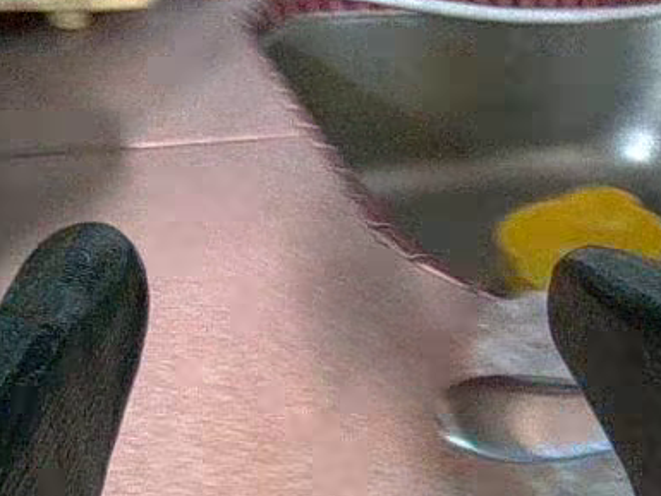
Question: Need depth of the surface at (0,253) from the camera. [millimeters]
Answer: 211 mm

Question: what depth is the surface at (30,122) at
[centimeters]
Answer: 28 cm

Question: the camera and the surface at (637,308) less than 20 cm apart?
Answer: yes

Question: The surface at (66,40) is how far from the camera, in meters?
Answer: 0.35 m

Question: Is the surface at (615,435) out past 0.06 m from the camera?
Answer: yes

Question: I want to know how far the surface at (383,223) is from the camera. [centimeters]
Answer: 25 cm

